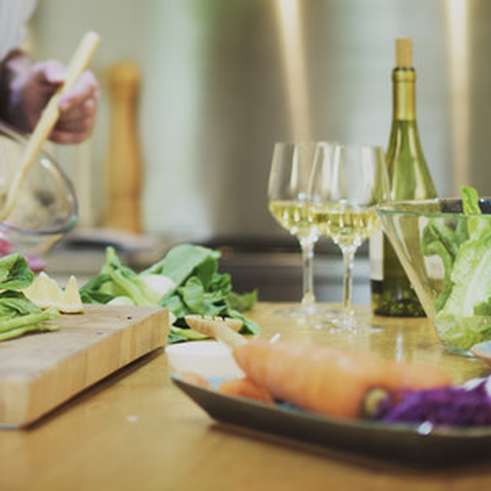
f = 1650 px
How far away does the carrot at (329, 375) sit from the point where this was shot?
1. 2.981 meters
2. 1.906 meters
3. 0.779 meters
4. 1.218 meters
4. 1.218 meters
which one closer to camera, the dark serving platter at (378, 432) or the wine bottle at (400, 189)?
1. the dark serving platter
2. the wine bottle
1. the dark serving platter
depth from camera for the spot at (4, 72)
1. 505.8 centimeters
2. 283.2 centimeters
2. 283.2 centimeters
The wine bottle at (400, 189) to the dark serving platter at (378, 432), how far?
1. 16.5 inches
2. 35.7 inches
2. 35.7 inches
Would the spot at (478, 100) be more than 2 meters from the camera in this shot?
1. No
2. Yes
2. Yes
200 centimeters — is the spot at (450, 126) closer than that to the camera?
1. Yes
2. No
2. No
